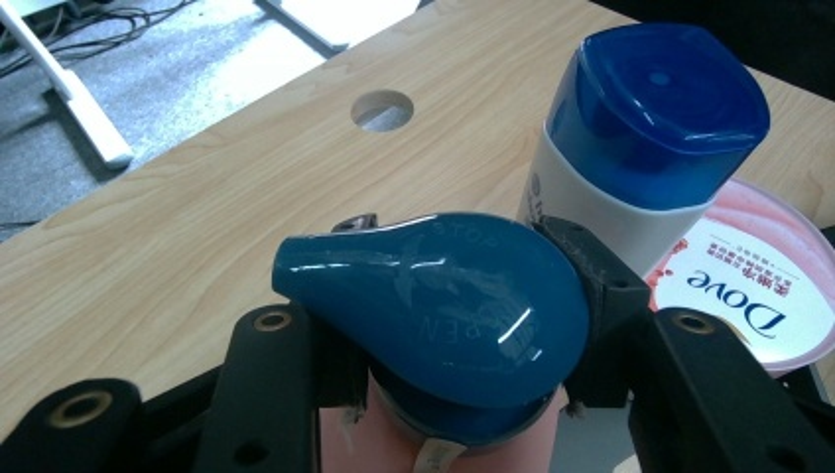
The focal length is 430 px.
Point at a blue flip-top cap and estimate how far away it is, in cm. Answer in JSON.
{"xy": [656, 125], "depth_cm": 8.4}
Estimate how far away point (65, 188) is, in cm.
112.8
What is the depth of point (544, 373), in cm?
7.1
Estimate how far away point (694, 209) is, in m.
0.096
